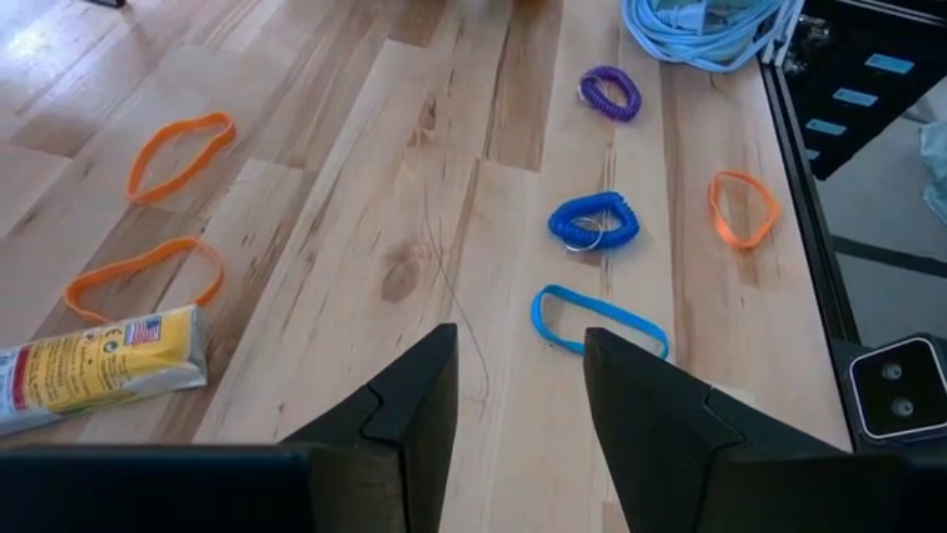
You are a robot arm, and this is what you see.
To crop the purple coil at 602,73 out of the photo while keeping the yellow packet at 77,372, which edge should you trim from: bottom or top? top
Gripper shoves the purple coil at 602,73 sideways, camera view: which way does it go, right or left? right
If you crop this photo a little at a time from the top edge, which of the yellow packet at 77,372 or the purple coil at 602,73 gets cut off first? the purple coil
